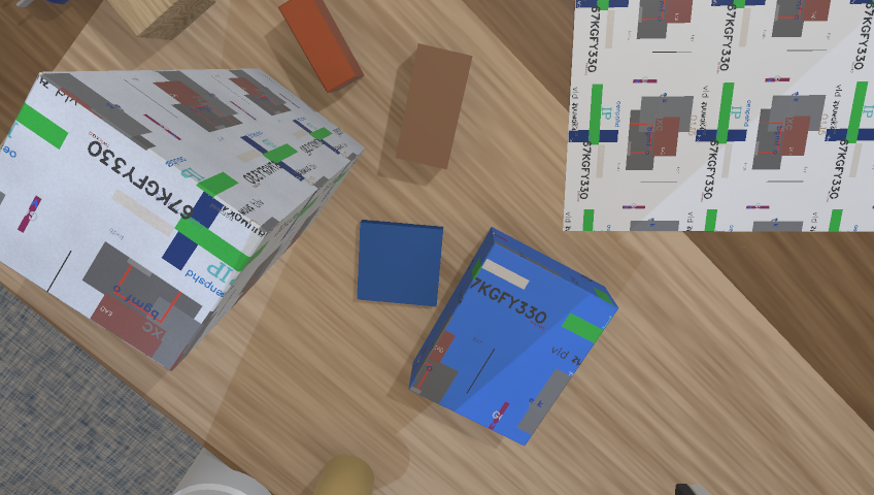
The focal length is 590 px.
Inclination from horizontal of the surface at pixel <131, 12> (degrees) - 0°
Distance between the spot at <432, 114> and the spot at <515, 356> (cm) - 16 centimeters
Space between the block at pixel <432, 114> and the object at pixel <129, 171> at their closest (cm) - 2 centimeters
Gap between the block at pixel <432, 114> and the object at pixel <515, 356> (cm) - 5 centimeters
